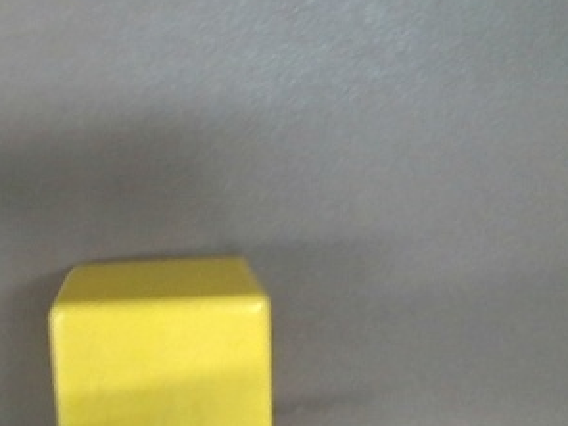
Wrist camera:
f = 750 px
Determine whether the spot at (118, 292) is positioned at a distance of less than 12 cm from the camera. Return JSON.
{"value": false}
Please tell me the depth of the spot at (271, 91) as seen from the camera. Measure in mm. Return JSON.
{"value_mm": 205}
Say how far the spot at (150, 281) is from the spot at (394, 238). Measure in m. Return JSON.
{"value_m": 0.072}
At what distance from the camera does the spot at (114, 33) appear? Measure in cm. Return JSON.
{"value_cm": 19.6}
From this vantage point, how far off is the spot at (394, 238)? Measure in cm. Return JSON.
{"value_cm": 21.6}
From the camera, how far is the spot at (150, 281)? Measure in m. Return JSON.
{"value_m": 0.187}
